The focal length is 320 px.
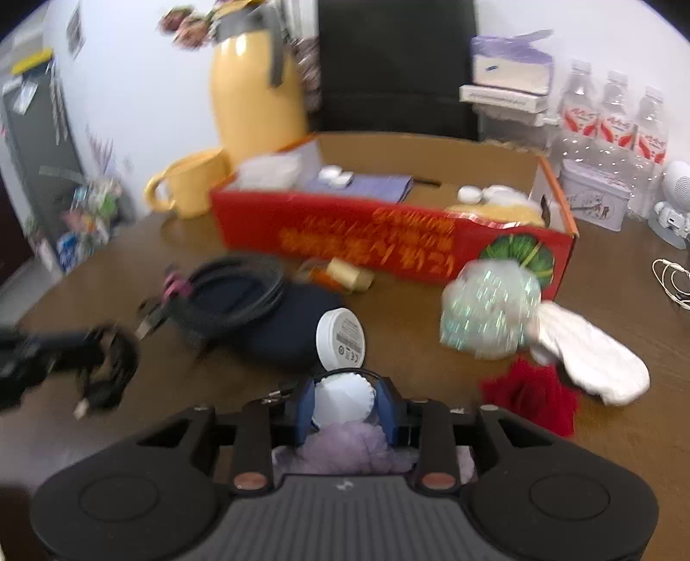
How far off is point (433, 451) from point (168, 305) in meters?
0.20

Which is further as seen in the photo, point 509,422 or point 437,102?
point 437,102

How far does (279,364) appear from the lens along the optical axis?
7.54 inches

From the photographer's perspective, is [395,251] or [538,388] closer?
[538,388]

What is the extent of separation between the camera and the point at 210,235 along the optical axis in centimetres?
35.9

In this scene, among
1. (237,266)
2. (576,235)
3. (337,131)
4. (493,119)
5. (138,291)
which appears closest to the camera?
(576,235)

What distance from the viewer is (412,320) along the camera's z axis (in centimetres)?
22.3

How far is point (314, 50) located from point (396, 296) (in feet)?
1.50

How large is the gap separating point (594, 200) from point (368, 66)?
1.201ft

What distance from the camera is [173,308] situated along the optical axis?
19.8 cm

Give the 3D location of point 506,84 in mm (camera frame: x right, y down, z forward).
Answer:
(190, -265, 273)

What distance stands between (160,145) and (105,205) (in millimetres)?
623

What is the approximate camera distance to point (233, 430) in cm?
8.3

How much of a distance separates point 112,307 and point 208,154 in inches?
10.80

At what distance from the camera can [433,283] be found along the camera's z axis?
24.5 cm

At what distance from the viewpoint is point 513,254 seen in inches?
7.67

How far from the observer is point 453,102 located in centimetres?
34.6

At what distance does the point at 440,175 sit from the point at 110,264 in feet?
1.52

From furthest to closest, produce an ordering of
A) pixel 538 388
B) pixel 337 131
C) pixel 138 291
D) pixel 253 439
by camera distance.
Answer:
pixel 337 131
pixel 138 291
pixel 538 388
pixel 253 439

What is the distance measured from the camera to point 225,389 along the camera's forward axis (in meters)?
0.19

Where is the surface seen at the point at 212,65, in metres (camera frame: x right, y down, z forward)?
(-0.189, -0.348, 0.330)

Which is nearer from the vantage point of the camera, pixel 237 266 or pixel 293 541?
pixel 293 541

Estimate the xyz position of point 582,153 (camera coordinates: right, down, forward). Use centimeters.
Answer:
(34.0, -22.4, 32.6)
